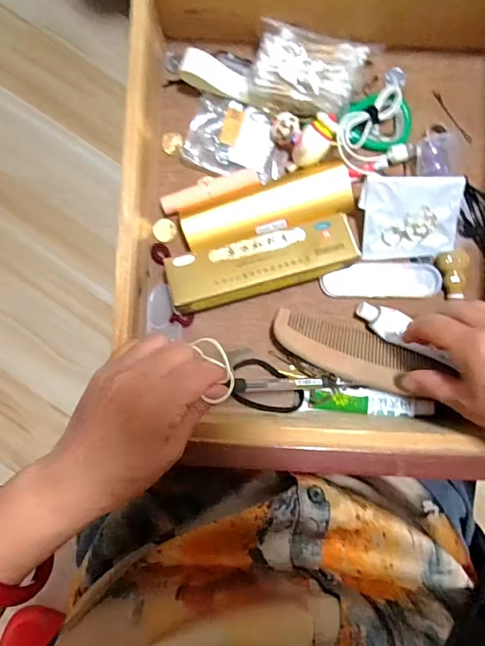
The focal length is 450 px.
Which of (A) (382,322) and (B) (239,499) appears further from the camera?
(A) (382,322)

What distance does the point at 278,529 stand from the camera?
0.290 m

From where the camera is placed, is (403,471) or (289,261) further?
(289,261)

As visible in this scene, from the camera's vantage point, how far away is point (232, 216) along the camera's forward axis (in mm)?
379

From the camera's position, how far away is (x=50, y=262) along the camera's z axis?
827 millimetres

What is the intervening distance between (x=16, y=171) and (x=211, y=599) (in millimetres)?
890

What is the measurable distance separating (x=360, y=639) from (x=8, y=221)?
2.867 feet

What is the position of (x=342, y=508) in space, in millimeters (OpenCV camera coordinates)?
(64, 119, 287)

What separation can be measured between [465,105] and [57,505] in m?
0.440

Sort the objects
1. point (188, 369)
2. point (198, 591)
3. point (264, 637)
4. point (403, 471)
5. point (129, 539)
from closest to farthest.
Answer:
point (264, 637), point (198, 591), point (188, 369), point (403, 471), point (129, 539)

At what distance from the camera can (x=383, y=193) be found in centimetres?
36.1

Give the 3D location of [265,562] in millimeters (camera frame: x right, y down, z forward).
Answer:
(14, 151, 285)

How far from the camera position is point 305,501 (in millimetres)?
287

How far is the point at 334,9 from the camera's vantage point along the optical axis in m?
0.357

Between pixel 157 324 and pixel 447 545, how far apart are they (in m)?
0.295

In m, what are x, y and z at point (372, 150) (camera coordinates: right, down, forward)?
(0.111, -0.148, 0.386)

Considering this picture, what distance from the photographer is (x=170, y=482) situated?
14.66 inches

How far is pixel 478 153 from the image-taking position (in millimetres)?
392

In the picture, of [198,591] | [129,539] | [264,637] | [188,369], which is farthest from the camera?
[129,539]

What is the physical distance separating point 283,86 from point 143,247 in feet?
0.560

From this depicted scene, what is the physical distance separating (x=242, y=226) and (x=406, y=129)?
0.167 meters

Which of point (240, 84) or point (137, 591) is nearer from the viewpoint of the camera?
point (137, 591)

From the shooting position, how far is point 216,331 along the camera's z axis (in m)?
0.396
